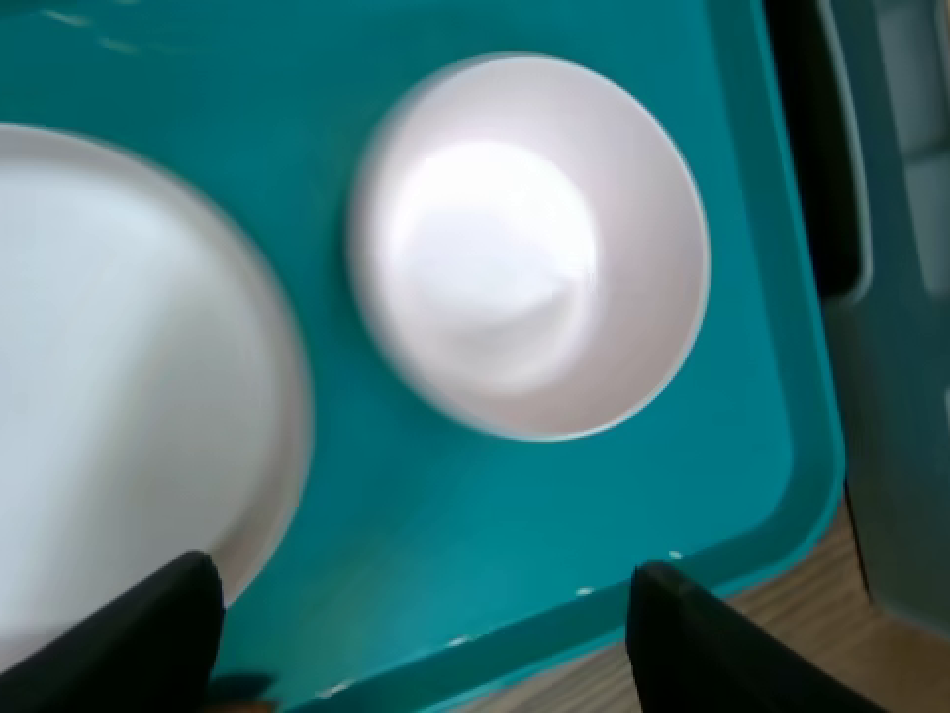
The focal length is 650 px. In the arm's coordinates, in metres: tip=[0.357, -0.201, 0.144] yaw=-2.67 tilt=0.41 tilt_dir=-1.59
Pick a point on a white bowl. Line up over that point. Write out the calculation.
White bowl: at (533, 254)
Where the gripper would land: (344, 410)
Offset right in the image ≈ 0.071 m
Offset up in the image ≈ 0.060 m
Image right, in the arm's axes = (cos(yaw), sin(yaw)) = (cos(-2.67), sin(-2.67)) = (-0.891, -0.454)
Image up, in the arm's axes = (-sin(yaw), cos(yaw)) = (0.454, -0.891)
Move = offset right × image right + offset up × image up = 0.071 × (-0.891, -0.454) + 0.060 × (0.454, -0.891) = (-0.036, -0.086) m
Target = tip + move = (0.357, -0.201) + (-0.036, -0.086) = (0.321, -0.287) m
Length of the move = √((-0.036)² + (-0.086)²) = 0.093 m
Lined up to begin with (within 0.02 m)? 0.093 ≥ 0.02, so no
